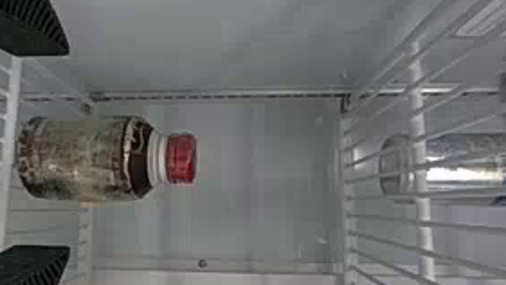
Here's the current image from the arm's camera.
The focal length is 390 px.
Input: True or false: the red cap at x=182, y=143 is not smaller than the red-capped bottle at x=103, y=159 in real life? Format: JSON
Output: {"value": "false"}
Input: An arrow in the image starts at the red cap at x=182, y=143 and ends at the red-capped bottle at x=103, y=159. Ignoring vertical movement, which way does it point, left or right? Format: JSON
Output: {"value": "left"}
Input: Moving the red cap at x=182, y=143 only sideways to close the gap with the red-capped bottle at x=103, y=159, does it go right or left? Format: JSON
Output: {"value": "left"}
